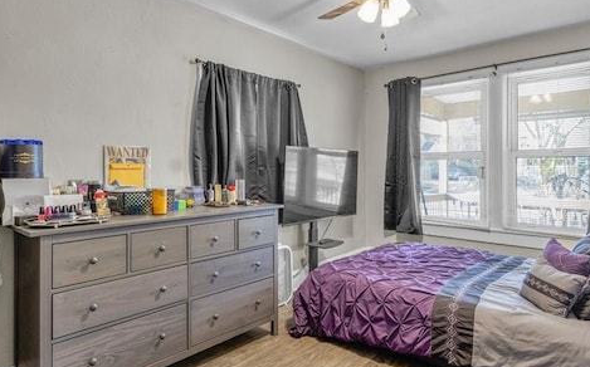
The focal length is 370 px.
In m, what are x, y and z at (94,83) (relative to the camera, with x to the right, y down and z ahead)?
(-1.24, -0.62, 2.32)

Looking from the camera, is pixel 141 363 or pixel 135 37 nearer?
pixel 141 363

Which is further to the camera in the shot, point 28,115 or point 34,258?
point 28,115

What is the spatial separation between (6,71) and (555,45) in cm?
419

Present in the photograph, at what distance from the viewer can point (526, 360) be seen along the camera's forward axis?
1.89m

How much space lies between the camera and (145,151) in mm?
2566

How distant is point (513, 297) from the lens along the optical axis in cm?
217

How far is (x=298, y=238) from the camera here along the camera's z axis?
3.77 m

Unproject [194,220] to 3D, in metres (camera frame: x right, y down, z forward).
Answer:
(-0.61, 0.22, 2.24)

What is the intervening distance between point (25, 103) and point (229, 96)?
4.56 feet

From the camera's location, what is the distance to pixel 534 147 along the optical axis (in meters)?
3.58

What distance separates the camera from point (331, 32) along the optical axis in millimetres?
3397

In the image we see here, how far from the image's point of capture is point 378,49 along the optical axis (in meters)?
3.88

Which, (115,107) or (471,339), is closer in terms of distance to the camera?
(471,339)

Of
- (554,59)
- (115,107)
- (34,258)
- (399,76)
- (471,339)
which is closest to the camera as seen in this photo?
(34,258)

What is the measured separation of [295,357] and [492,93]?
3136mm

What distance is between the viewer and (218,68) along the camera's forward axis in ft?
9.72

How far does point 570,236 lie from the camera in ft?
11.1

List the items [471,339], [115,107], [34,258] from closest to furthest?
1. [34,258]
2. [471,339]
3. [115,107]

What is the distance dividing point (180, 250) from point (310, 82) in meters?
2.43

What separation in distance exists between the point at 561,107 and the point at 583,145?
40 cm

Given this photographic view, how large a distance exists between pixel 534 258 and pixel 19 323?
3.97 m

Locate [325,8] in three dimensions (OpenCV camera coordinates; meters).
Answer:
(0.24, -1.37, 2.91)
